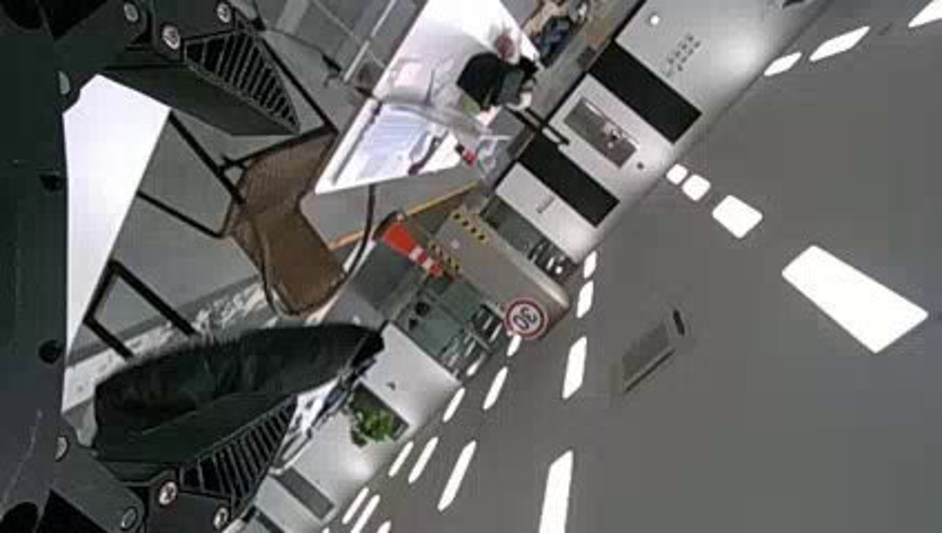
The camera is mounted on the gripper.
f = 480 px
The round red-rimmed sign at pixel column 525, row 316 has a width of 1.5 feet.
